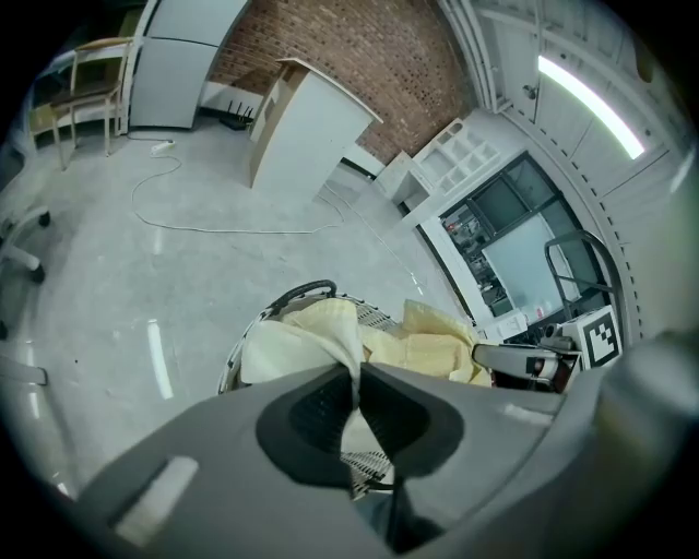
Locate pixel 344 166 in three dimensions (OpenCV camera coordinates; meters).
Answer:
(-0.098, -1.731, 2.154)

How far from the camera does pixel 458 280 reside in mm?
2499

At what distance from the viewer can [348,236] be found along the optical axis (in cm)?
123.0

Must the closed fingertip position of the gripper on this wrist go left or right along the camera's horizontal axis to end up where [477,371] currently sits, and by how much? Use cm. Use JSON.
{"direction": "right", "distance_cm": 14.5}

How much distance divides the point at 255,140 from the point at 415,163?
7.232 feet

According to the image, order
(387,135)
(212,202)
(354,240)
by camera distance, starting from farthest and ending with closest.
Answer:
(387,135) → (354,240) → (212,202)

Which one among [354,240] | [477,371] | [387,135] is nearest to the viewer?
[477,371]

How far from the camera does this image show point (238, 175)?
2.666 feet

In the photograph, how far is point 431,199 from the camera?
2.146 metres

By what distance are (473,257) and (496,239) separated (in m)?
0.509

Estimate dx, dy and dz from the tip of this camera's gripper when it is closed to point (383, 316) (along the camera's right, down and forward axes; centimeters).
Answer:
(7.3, 3.0, 28.6)

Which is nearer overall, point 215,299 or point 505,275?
point 215,299

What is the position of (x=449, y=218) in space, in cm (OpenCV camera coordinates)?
(188.4, -122.1, 277.1)

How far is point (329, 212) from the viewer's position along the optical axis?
123.0 cm

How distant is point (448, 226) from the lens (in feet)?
9.134

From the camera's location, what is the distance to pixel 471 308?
2.368 meters

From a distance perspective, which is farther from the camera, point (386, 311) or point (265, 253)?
point (386, 311)

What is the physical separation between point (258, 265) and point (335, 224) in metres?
0.714

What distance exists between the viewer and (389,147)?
2.213m

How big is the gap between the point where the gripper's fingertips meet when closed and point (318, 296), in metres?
0.187

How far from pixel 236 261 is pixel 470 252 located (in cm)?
332.3

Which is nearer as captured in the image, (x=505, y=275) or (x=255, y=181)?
(x=255, y=181)

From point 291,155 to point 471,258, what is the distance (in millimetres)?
3137

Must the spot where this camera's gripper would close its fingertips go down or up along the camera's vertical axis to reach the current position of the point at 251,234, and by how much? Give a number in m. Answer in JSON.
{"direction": "up", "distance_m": 0.287}

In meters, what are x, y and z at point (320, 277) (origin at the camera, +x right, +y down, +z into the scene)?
(-0.161, -0.024, 0.856)

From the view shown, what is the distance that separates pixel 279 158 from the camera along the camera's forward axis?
741 millimetres

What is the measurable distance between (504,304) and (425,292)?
6.660ft
